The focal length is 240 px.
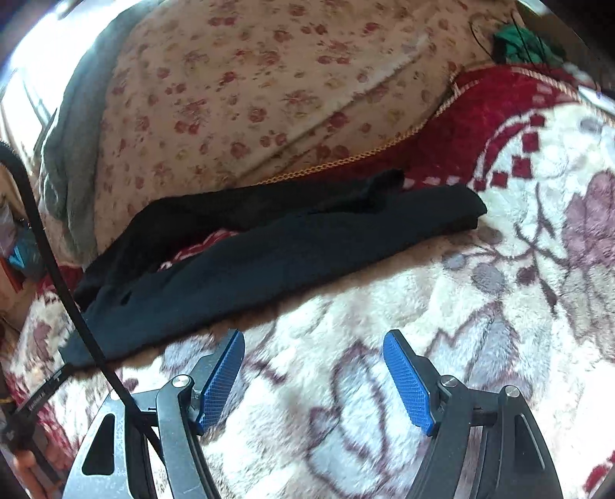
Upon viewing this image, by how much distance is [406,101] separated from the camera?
0.829ft

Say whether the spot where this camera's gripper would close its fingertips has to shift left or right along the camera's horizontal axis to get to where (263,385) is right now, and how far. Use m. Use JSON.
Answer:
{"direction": "left", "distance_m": 0.030}

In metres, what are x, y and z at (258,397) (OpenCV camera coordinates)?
(-0.032, 0.078, 0.130)

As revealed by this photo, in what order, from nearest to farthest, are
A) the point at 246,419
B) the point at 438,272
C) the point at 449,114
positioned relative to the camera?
the point at 246,419, the point at 438,272, the point at 449,114

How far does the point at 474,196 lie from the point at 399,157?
153 mm

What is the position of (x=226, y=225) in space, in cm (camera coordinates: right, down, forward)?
(-11.0, -6.2, 29.8)

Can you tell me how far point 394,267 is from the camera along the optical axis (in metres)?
0.168

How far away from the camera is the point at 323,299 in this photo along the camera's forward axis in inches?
6.49

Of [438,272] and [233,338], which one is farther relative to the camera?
[438,272]

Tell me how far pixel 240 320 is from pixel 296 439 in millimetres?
100

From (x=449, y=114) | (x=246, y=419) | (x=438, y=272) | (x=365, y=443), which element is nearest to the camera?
(x=365, y=443)

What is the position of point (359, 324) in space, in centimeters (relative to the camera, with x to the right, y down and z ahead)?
(3.2, 3.4, 14.6)

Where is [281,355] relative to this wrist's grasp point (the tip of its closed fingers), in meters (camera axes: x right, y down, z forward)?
(-0.019, 0.018, 0.016)

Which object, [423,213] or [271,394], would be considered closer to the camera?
[271,394]

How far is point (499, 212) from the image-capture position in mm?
170

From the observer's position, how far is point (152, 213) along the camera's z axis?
331 mm

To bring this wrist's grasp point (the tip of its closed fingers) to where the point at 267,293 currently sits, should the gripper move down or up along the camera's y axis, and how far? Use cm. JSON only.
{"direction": "up", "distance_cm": 2.1}

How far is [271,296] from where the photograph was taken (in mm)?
169

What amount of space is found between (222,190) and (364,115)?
234 mm

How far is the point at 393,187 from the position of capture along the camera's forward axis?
236 mm

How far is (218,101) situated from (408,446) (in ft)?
1.508

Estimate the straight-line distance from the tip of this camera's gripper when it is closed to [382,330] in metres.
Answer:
0.045

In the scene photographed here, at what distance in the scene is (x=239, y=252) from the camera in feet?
0.637

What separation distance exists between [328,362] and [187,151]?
37.8cm

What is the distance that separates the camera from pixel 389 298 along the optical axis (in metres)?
0.152

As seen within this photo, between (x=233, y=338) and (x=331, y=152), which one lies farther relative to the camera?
(x=331, y=152)

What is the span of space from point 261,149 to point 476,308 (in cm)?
32.5
